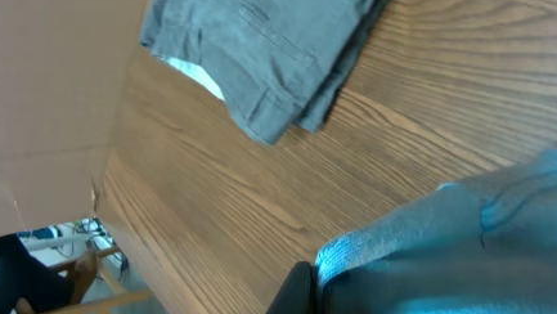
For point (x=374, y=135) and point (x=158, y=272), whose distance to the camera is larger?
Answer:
Point (x=158, y=272)
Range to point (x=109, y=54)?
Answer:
70.1cm
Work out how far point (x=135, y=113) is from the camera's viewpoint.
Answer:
73.4cm
